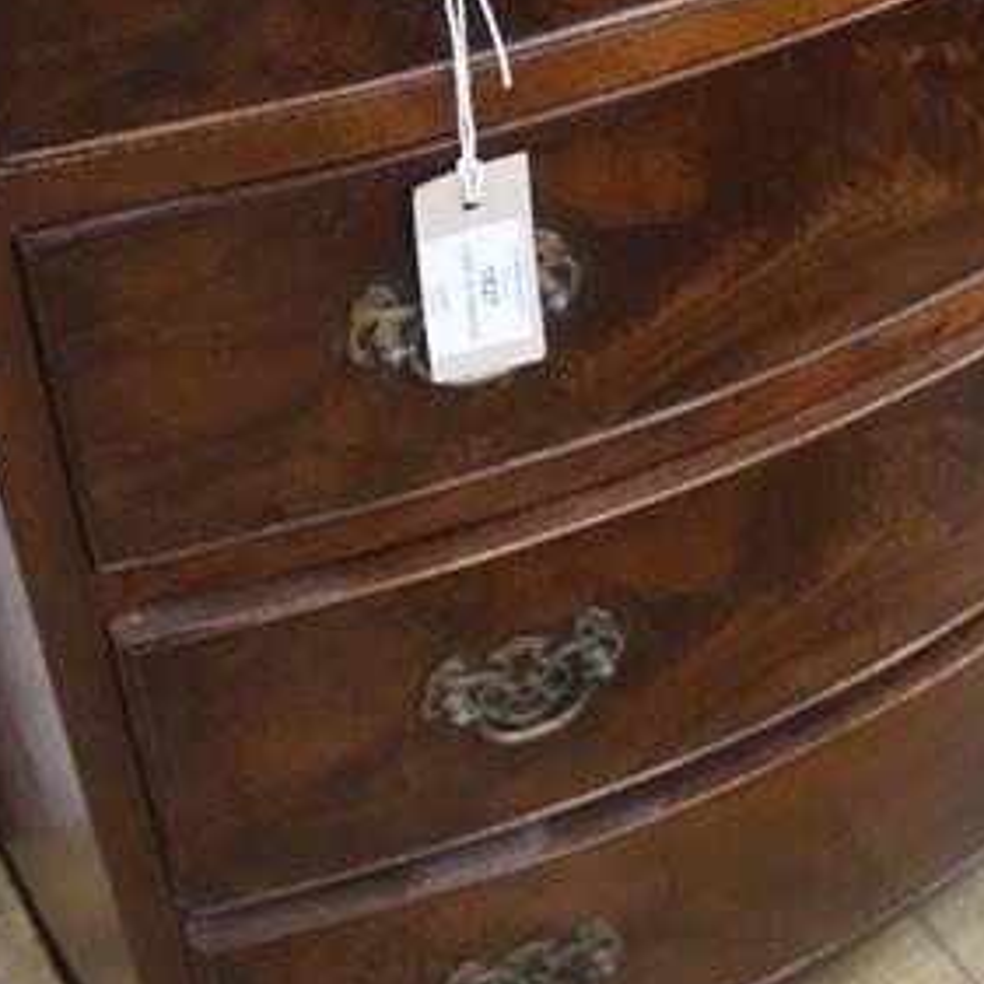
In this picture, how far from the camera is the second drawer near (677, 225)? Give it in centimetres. approx. 115.3 centimetres
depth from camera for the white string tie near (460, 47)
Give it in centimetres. approx. 105.3 centimetres
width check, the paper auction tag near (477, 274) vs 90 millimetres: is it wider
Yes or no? no
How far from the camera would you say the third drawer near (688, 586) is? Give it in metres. approx. 1.254 metres
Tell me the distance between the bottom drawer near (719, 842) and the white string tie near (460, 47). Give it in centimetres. approx. 42.6 centimetres
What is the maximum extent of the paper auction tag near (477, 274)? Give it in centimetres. approx. 7.0 centimetres
